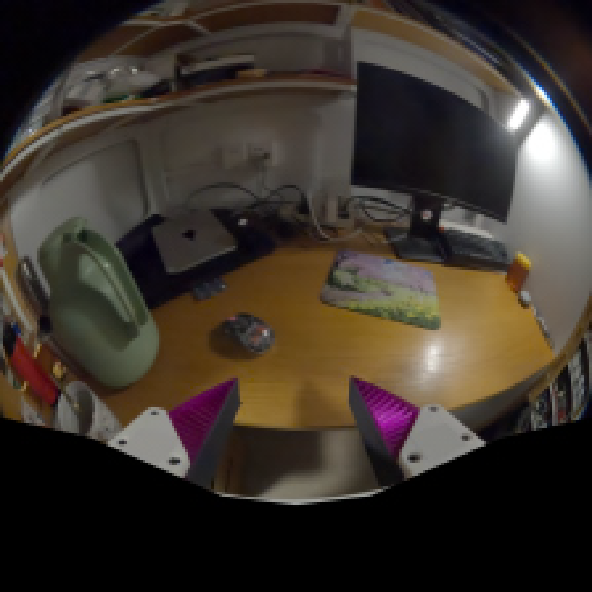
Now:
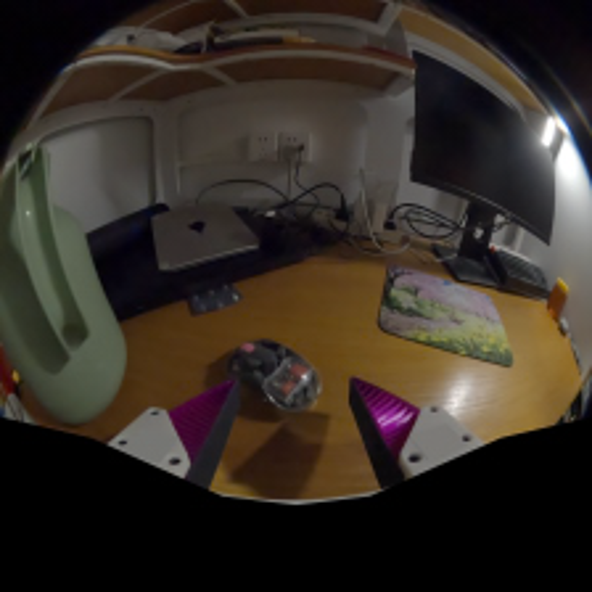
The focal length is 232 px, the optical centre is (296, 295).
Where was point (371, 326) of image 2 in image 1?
[315, 300]
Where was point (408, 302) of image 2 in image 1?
[347, 280]
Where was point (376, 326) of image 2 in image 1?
[318, 299]
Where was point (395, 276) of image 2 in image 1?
[341, 259]
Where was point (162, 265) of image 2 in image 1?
[169, 269]
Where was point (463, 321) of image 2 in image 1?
[394, 292]
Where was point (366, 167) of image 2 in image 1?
[323, 166]
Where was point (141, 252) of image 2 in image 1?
[149, 259]
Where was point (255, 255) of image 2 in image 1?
[235, 253]
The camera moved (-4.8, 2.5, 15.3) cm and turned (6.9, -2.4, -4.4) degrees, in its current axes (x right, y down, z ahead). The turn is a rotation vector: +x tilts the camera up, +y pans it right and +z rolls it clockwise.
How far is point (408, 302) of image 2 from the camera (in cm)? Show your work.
Same point in image 1: (347, 280)
Lens distortion: too large to triangulate
Depth by eye ≈ 34.6 cm
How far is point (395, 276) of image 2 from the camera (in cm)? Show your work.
Same point in image 1: (341, 259)
Lens distortion: too large to triangulate
Depth by eye ≈ 41.3 cm
